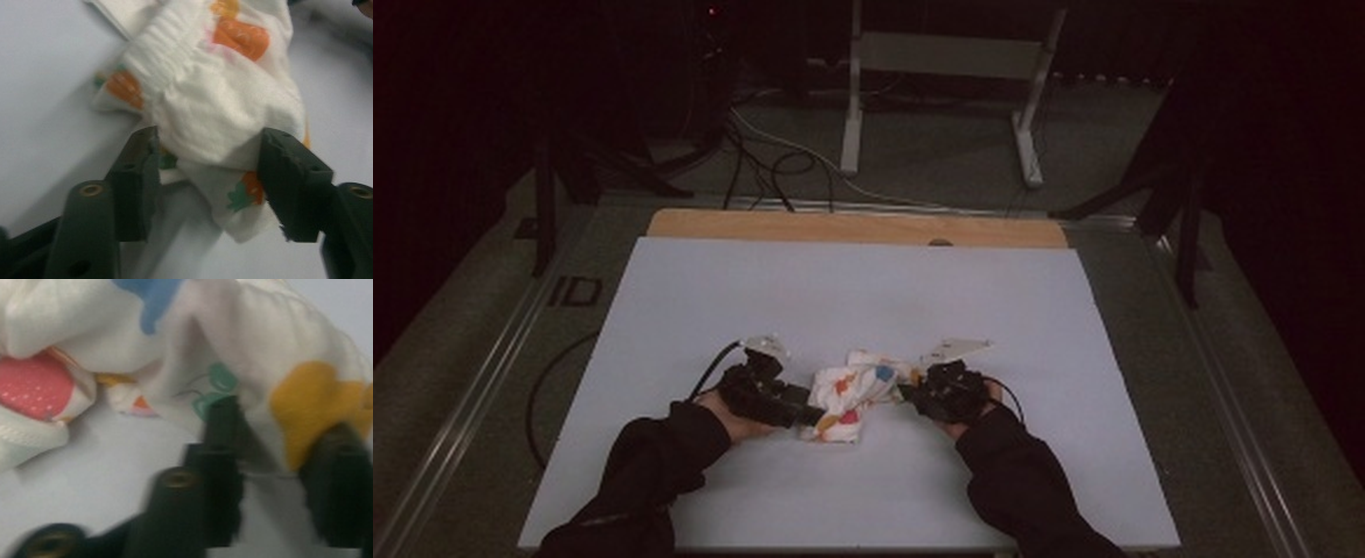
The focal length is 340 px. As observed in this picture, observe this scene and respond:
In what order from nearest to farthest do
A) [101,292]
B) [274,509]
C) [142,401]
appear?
1. [101,292]
2. [274,509]
3. [142,401]

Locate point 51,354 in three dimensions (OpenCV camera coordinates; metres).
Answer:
(-0.050, -0.025, 0.137)

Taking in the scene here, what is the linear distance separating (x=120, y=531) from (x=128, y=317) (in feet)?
0.18

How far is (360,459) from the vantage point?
6.9 centimetres

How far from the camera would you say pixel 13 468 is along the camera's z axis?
0.15 m

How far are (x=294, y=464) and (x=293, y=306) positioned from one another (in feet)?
0.14

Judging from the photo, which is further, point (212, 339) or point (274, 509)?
point (274, 509)

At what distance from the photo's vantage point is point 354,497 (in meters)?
0.07

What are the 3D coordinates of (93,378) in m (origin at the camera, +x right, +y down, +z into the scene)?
(-0.036, -0.016, 0.142)

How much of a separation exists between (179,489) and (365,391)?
0.06m

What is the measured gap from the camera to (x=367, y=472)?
69 millimetres

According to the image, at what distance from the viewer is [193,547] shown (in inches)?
2.17

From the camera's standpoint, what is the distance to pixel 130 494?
0.435 feet

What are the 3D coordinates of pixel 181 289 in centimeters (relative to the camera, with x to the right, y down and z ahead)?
(-0.1, -3.1, 8.2)

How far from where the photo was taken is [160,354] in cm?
9.7

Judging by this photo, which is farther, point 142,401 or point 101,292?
point 142,401

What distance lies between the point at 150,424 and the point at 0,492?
0.06m

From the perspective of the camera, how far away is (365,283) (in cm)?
15.2

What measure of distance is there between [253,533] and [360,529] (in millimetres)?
52

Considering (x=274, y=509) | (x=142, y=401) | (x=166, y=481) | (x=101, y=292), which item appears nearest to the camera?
(x=166, y=481)

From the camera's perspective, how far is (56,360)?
13.9 centimetres

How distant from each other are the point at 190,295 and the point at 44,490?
9.9cm

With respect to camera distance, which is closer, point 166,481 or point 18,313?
point 166,481
